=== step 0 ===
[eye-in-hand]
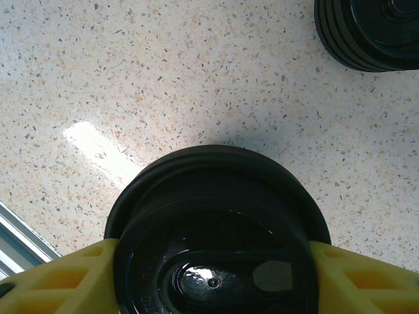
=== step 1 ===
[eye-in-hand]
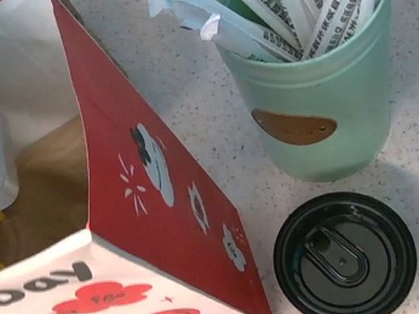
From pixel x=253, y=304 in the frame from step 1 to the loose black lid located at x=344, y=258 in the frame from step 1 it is 7.0 cm.
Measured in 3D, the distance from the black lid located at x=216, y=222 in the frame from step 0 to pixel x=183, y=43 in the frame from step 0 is 16.4 cm.
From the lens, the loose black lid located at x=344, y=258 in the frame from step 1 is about 32.3 cm away.
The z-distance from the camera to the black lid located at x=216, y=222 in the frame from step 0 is 7.7 cm.
